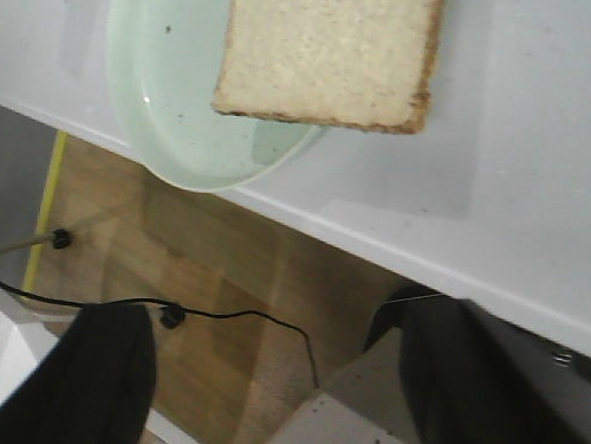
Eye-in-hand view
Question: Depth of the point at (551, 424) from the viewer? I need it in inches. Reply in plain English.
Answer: Looks like 3.1 inches.

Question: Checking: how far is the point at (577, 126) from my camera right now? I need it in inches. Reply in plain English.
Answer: About 8.6 inches from the camera.

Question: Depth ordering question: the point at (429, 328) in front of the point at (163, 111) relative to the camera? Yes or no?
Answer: Yes

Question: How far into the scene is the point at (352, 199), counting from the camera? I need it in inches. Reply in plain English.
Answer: That's 10.7 inches.

